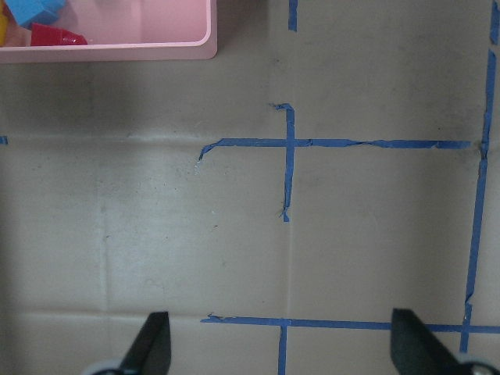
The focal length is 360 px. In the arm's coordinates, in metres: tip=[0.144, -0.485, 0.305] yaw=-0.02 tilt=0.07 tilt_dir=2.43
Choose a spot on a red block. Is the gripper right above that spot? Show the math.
Red block: at (44, 35)
Spot straight below the gripper: (275, 215)
Error right in the image ~ -0.268 m
Error up in the image ~ 0.224 m
Image right, in the arm's axes = (cos(yaw), sin(yaw)) = (cos(-0.02), sin(-0.02)) = (1.000, -0.020)
Image up, in the arm's axes = (-sin(yaw), cos(yaw)) = (0.020, 1.000)
Move = error right * image right + error up * image up = -0.268 * (1.000, -0.020) + 0.224 * (0.020, 1.000) = (-0.264, 0.229) m
Target = tip + move = (0.144, -0.485) + (-0.264, 0.229) = (-0.120, -0.256) m
Distance to move = sqrt((-0.264)**2 + 0.229**2) = 0.349 m
Lined up (within 0.02 m)? 0.349 >= 0.02, so no
